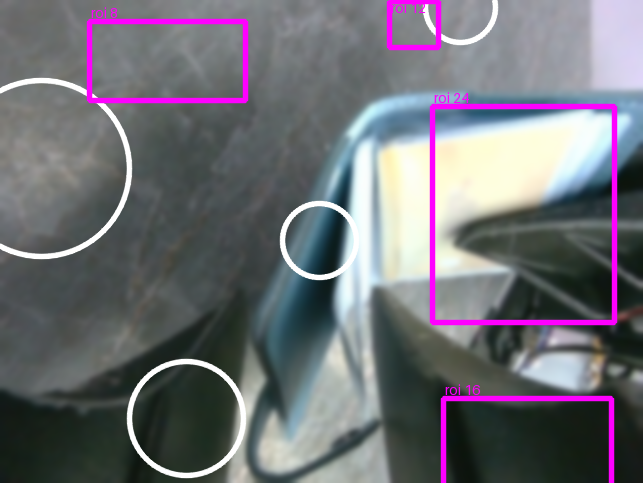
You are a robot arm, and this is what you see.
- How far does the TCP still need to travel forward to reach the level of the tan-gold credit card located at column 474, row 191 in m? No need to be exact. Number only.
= 0.02
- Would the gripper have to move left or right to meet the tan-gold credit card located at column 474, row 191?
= right
